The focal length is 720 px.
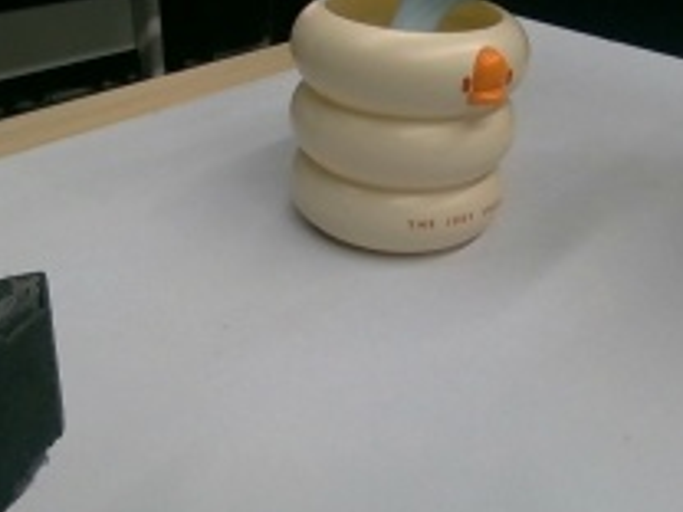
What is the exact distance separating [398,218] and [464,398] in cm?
8.7

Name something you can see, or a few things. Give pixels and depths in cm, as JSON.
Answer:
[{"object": "cream ringed cup", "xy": [402, 119], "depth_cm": 28.8}]

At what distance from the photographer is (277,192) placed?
375 millimetres

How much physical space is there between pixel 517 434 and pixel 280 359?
8.8 cm

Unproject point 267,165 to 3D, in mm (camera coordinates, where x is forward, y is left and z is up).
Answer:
(398, 41, 50)

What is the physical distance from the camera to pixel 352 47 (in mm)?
279

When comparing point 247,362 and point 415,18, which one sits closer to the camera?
point 247,362

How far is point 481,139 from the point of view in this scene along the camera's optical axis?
11.75 inches

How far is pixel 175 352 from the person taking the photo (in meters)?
0.27

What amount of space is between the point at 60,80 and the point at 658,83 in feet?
5.42

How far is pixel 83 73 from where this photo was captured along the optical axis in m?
1.89

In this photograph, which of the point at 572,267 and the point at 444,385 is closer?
the point at 444,385

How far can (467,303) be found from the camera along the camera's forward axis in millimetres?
302

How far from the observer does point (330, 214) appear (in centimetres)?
31.8

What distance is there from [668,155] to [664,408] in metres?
0.23

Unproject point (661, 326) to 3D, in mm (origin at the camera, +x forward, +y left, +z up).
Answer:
(296, -133, -29)

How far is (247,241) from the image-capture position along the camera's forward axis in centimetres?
33.3
